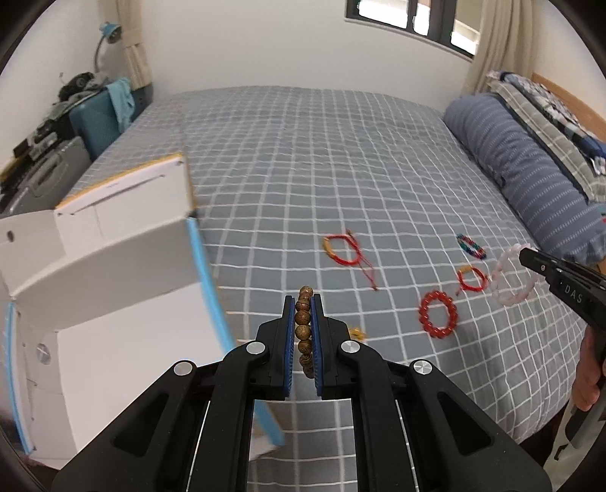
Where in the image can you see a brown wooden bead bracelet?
(304, 329)

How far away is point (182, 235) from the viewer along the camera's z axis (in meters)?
0.234

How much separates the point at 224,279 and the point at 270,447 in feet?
0.743

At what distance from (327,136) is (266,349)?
27.61 inches

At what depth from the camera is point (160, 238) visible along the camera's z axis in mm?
219

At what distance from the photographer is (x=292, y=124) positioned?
0.709m

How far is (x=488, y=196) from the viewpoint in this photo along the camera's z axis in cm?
54.0

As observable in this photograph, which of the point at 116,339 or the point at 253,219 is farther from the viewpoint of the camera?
the point at 253,219

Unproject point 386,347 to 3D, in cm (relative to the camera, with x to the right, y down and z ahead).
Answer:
(10.8, 12.5, 26.1)

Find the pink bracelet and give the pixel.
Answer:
(511, 280)

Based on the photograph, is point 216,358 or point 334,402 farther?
point 216,358

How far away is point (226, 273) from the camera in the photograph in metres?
0.318

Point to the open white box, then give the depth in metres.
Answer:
(113,265), 0.206 metres

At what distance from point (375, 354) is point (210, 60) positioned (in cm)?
123.8

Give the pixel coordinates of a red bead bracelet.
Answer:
[437, 314]

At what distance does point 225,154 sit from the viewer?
0.565m

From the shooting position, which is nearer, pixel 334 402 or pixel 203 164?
pixel 334 402

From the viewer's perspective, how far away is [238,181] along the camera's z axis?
47.9 centimetres

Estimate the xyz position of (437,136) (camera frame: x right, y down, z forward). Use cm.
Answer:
(56.0, -46.2, 76.0)

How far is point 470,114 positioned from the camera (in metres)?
0.633

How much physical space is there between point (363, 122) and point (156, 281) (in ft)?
2.717
